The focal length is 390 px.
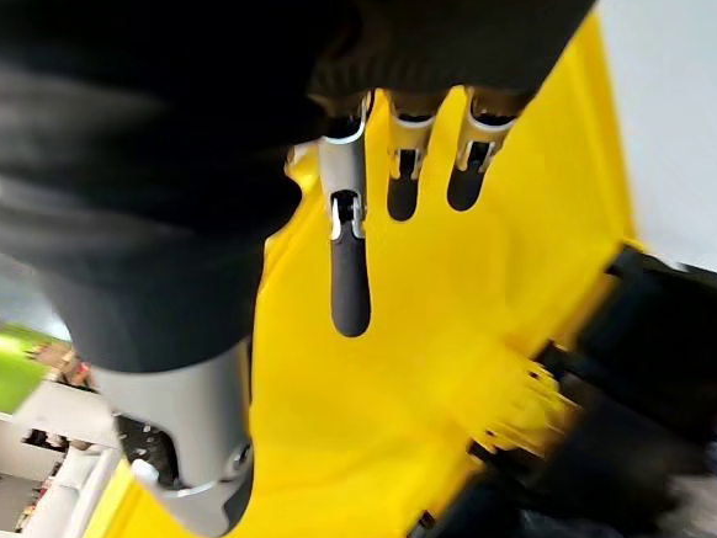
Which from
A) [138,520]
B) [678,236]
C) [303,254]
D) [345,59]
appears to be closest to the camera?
[345,59]

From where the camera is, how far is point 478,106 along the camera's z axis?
0.113 metres

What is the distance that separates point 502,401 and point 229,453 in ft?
1.112

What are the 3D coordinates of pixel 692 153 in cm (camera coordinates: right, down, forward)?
(36.2, -12.4, 45.4)

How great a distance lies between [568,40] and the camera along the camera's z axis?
77mm

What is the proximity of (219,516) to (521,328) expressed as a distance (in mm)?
330

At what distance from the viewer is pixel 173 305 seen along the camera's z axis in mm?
59

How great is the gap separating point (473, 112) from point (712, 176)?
1.717ft

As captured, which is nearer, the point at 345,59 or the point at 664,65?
the point at 345,59

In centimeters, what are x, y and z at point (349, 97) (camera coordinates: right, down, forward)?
(-0.2, -3.3, 7.8)

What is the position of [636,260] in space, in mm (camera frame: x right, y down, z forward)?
(262, -7, 389)

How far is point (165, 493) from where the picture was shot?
3.12 inches

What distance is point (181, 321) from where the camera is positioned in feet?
0.202

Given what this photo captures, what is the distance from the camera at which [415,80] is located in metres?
0.078

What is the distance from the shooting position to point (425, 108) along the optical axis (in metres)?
0.113

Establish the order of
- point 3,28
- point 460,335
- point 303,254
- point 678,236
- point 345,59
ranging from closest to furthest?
point 3,28, point 345,59, point 303,254, point 460,335, point 678,236

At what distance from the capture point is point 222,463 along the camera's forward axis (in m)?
0.081

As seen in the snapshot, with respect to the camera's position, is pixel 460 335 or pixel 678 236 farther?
pixel 678 236

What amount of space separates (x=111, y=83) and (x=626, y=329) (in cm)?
46.4

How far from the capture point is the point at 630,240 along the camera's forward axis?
0.387 meters

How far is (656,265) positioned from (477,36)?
1.363 feet

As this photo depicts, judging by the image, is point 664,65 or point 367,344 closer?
point 367,344
